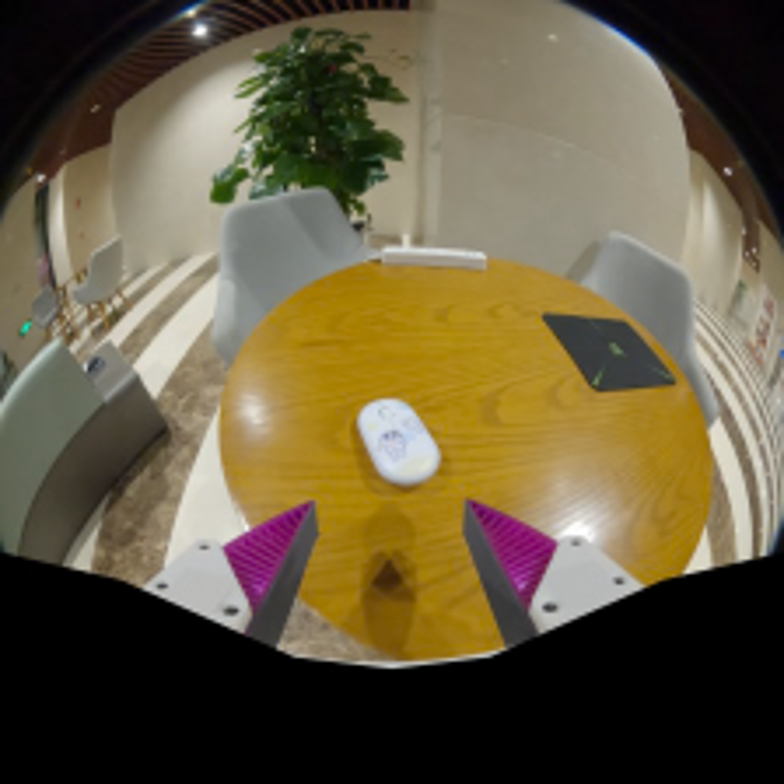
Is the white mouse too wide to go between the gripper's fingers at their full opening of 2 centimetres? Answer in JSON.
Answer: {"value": true}
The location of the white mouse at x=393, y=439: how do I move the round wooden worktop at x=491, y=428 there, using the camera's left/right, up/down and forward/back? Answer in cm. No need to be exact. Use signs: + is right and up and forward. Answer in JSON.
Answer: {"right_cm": -11, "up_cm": 0, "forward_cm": -4}
